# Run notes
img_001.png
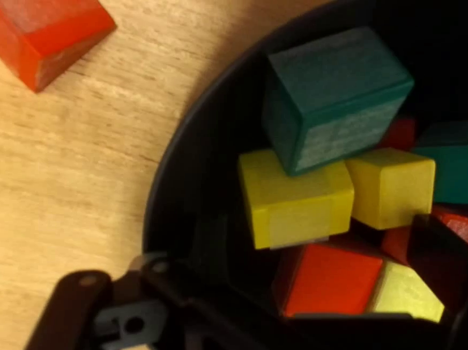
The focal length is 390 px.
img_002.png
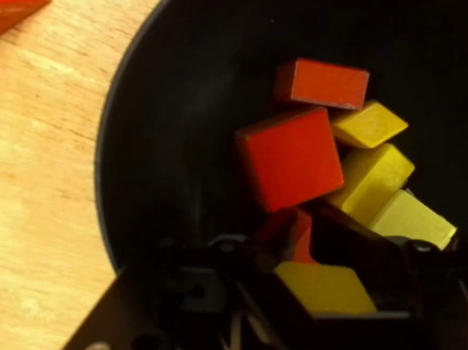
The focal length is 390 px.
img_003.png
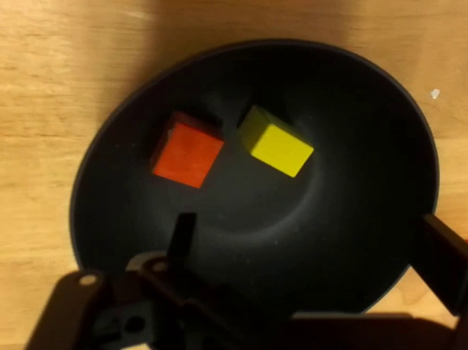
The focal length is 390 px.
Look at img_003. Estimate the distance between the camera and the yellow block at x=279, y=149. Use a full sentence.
The photo places the yellow block at x=279, y=149 at a depth of 19.3 cm.
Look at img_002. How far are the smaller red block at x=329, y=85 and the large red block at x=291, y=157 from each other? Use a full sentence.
The estimated distance from the large red block at x=291, y=157 to the smaller red block at x=329, y=85 is 3.3 cm.
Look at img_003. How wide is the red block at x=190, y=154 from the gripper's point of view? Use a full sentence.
The span of the red block at x=190, y=154 from edge to edge is 2.7 cm.
